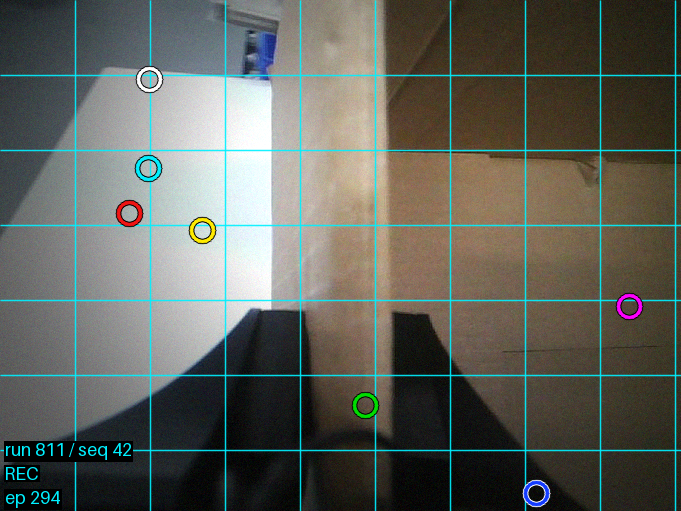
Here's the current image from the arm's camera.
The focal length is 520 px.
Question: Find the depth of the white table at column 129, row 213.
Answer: About 61.5 centimetres.

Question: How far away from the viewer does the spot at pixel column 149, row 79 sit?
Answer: About 77.2 centimetres.

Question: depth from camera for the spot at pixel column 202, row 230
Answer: About 61.3 centimetres.

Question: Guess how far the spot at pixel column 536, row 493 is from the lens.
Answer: About 6.2 centimetres.

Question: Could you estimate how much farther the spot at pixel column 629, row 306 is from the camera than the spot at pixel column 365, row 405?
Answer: About 27.5 centimetres.

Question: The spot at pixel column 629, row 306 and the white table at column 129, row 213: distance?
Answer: About 50.8 centimetres.

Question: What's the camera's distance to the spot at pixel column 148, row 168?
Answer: About 67.2 centimetres.

